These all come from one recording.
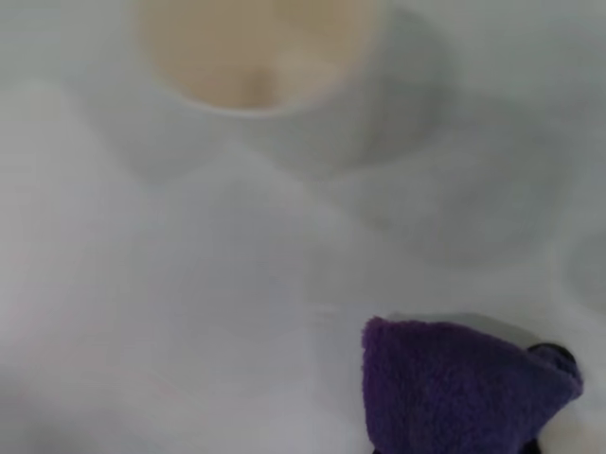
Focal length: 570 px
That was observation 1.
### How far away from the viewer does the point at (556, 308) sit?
around 19.8 centimetres

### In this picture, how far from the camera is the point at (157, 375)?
around 21.6 centimetres

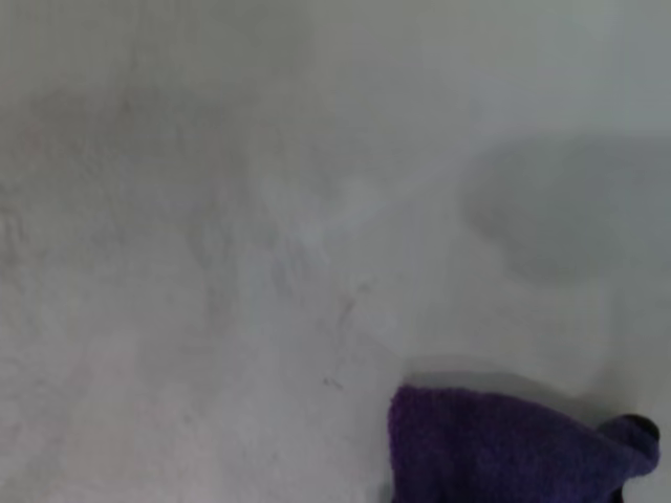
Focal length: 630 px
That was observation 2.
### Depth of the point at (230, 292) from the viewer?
around 21.1 centimetres

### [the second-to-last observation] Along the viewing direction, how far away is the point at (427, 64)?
around 22.6 centimetres

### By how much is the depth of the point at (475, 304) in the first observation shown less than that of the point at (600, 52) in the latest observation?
3.2 centimetres

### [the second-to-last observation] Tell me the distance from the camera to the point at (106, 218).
around 23.4 centimetres

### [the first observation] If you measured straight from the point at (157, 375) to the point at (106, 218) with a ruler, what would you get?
around 6.7 centimetres

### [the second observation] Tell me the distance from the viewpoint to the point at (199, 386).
around 20.4 centimetres

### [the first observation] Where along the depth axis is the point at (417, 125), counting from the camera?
around 22.1 centimetres

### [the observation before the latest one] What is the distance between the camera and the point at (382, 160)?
around 22.0 centimetres

